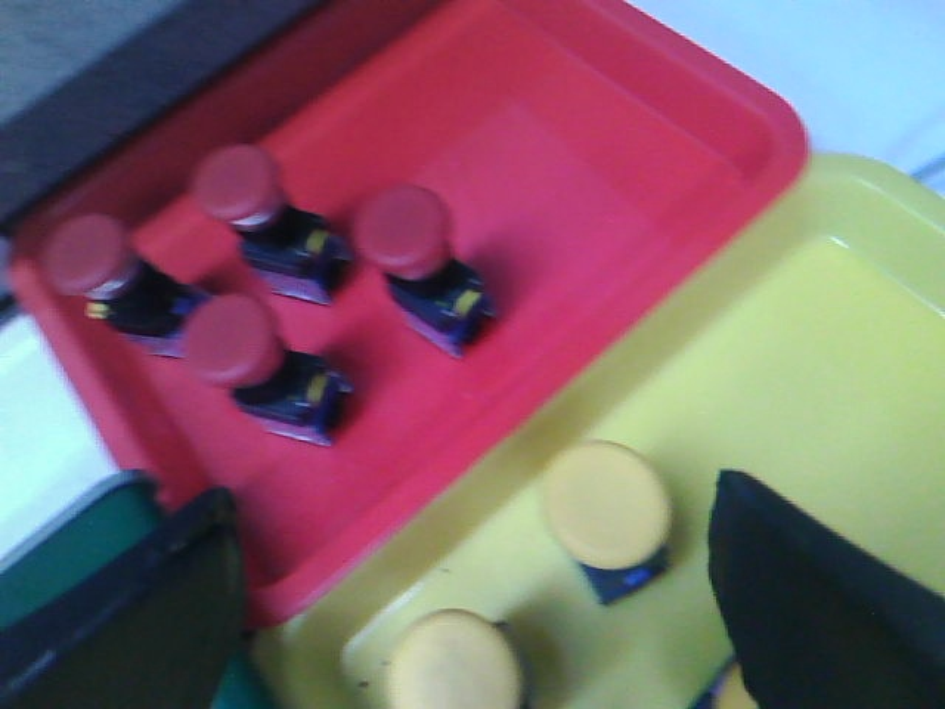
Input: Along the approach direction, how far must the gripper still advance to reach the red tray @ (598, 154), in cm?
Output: 27.7
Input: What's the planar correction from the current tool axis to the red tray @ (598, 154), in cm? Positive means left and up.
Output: [-6.1, 2.9]
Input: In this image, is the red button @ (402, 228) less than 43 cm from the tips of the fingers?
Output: Yes
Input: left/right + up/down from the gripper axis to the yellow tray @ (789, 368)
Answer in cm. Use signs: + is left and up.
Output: [-12.8, -4.6]
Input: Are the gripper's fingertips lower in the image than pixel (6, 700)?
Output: No
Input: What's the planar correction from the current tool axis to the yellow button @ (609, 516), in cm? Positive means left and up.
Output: [-3.8, -5.4]
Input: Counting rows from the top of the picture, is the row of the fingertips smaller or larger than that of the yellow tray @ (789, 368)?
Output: Larger
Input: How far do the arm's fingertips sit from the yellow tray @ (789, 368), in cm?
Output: 22.6
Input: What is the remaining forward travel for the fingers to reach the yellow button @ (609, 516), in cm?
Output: 8.6
